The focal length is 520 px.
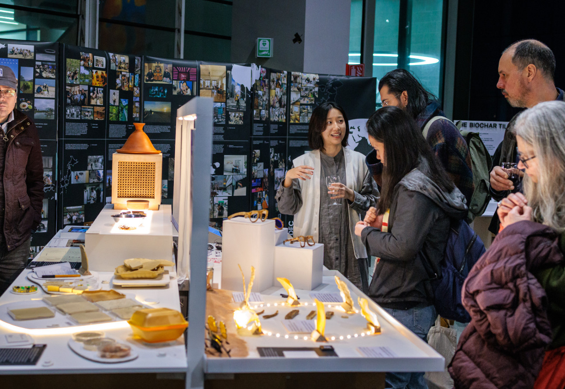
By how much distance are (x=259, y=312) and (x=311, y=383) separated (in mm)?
322

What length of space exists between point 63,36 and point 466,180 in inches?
256

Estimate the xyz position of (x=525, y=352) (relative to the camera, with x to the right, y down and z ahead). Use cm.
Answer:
(71, 46, 153)

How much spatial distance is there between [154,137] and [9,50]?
136 cm

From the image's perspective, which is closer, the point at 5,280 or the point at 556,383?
the point at 556,383

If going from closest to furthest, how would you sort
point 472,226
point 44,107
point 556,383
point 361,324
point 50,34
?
point 556,383 < point 361,324 < point 44,107 < point 472,226 < point 50,34

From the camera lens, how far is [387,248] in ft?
7.29

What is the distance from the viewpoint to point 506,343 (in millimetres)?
1511

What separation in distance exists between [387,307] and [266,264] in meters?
0.57

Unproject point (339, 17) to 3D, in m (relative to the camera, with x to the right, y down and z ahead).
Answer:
(0.83, -2.59, 7.63)

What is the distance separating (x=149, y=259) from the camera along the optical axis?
2.58 metres

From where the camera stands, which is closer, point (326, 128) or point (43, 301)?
point (43, 301)

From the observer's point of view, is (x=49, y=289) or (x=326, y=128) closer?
(x=49, y=289)

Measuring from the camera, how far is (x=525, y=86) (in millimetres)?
2697

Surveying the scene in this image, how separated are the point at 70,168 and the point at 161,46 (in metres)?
4.55

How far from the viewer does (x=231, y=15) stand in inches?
372

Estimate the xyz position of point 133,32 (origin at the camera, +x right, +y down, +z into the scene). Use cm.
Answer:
(-235, -257, 827)

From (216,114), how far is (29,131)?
2024 millimetres

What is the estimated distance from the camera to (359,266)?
334 cm

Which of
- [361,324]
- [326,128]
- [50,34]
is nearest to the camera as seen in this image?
[361,324]

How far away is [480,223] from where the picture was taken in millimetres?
5105

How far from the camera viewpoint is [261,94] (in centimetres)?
545

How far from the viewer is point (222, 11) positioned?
920 cm
